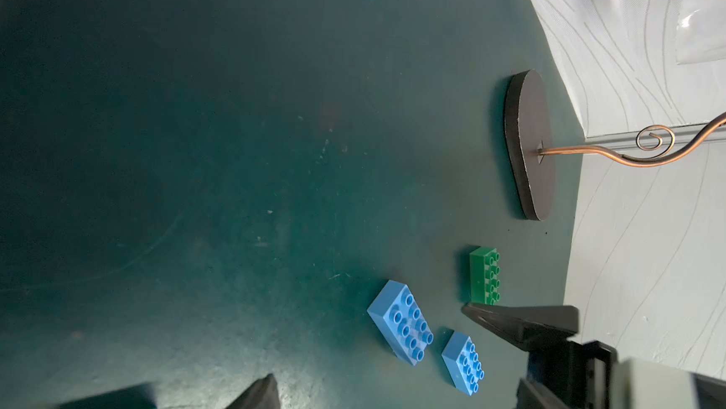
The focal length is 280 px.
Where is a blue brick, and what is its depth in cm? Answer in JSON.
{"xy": [395, 311], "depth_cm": 20.9}
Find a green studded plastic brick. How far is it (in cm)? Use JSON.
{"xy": [484, 259], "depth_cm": 31.1}
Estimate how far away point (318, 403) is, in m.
0.189
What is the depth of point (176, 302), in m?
0.128
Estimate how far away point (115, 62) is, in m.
0.108
